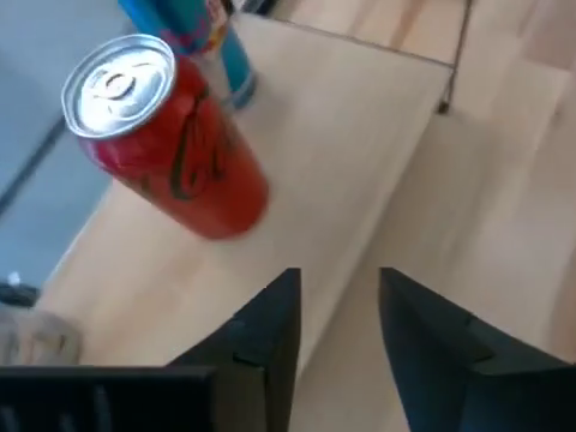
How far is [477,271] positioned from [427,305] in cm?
21.3

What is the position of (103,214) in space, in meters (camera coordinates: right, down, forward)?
(-0.140, -0.001, 0.304)

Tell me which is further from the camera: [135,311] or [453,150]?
[453,150]

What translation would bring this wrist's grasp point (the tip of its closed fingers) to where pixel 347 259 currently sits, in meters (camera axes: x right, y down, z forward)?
(0.022, 0.008, 0.138)

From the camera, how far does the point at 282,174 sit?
0.912 ft

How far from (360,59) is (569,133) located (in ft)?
0.546

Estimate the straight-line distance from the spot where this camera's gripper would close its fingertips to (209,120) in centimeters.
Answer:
12.0

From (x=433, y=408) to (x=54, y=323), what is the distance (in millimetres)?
264

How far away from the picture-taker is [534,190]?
0.272 metres

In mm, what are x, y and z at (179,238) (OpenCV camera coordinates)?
(-77, 16, 281)

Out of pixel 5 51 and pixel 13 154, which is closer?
pixel 13 154

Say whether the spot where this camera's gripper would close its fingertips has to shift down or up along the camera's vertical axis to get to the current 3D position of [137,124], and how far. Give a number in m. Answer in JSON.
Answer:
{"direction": "up", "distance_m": 0.059}

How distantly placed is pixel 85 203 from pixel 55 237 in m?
0.161

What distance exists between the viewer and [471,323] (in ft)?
0.229

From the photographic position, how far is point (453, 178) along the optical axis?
290 mm

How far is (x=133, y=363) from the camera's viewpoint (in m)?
0.259

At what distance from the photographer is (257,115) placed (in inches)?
11.82

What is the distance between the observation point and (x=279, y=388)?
0.222 ft

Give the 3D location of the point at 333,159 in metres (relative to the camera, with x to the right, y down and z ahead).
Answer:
(0.032, -0.040, 0.272)

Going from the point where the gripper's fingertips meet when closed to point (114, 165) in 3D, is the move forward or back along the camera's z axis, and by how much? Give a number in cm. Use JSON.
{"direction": "forward", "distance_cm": 7.1}

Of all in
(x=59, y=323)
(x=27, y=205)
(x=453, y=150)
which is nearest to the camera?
(x=59, y=323)

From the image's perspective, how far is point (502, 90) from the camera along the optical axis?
304 mm

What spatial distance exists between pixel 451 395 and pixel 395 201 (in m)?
0.243

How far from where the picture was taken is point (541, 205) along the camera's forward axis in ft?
0.875

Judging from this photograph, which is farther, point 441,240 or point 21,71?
point 21,71

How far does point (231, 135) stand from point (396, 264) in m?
0.150

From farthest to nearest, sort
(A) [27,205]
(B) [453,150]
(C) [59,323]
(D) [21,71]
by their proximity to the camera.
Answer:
1. (D) [21,71]
2. (A) [27,205]
3. (B) [453,150]
4. (C) [59,323]
